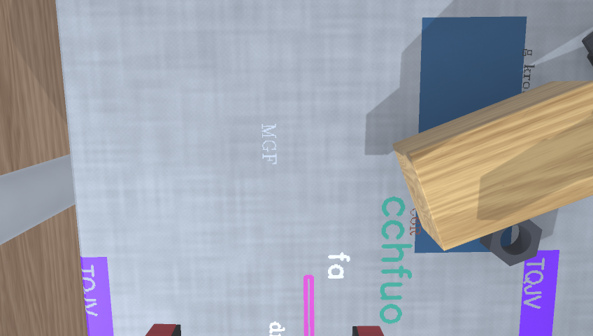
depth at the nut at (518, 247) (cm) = 25.5
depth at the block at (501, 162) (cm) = 21.5
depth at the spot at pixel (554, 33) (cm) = 24.3
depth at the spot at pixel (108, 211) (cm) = 25.7
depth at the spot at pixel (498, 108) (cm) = 23.3
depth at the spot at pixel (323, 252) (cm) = 26.2
